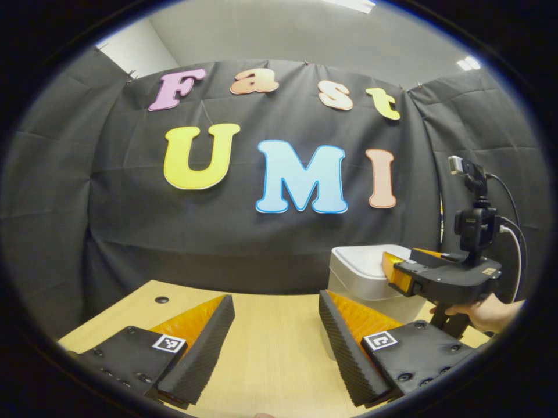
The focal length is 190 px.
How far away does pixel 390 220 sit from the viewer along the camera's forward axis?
0.82 m

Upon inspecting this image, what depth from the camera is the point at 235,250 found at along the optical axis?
2.388 feet

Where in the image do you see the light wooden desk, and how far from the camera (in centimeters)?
(269, 342), 40.4 centimeters

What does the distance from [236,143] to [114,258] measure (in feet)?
2.98

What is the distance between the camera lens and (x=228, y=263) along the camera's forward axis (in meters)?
0.72

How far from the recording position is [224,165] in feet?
2.40

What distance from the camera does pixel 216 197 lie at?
72.3cm

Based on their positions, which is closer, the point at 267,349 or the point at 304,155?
the point at 267,349

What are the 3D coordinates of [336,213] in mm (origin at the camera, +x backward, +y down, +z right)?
(-777, 20, 251)

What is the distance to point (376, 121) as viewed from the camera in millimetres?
812

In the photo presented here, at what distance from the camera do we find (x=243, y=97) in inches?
29.31

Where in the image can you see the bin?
(362, 278)

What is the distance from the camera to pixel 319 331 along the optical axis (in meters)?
0.46

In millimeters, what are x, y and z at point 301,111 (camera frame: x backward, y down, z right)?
(-771, -530, 113)

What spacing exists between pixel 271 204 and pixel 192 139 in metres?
0.49

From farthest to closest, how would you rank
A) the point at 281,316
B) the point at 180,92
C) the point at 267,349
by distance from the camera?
the point at 180,92, the point at 281,316, the point at 267,349

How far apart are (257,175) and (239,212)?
18.5 centimetres

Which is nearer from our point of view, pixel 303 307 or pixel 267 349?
pixel 267 349

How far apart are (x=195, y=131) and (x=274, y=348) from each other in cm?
97.4
